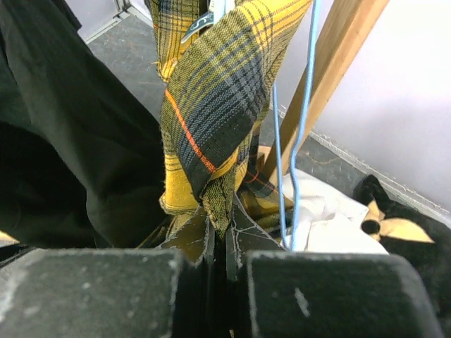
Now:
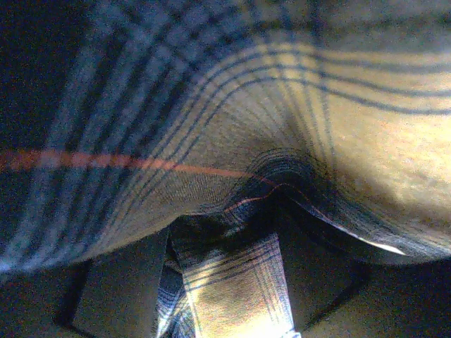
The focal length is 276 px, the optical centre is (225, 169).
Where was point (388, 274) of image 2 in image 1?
on the gripper
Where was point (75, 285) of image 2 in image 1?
on the gripper
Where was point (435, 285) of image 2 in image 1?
on the gripper
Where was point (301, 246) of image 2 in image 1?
on the gripper
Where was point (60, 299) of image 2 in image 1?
on the gripper
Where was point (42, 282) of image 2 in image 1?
on the gripper
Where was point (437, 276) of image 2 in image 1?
on the gripper
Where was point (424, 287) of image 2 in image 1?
on the gripper
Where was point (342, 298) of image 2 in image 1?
on the gripper
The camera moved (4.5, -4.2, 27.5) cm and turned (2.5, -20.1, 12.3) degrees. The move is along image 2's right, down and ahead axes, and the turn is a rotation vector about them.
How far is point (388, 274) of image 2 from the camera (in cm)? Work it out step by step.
Match in image 1: it moves with the camera, so can't triangulate
Depth by eye ≈ 4.8 cm
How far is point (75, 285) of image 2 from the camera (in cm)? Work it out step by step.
Match in image 1: it moves with the camera, so can't triangulate
Depth by eye ≈ 5.4 cm
